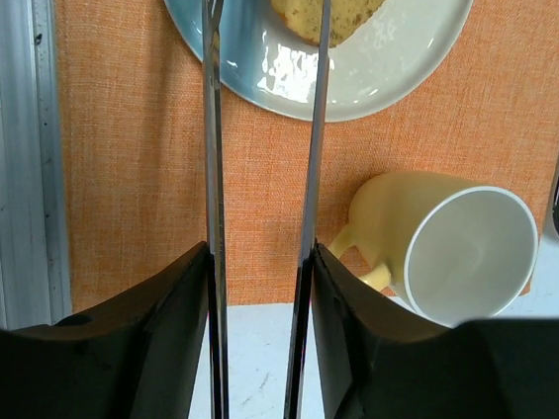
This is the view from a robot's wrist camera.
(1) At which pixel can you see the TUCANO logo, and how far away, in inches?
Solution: not in frame
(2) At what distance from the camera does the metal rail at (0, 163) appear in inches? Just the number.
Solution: 9.4
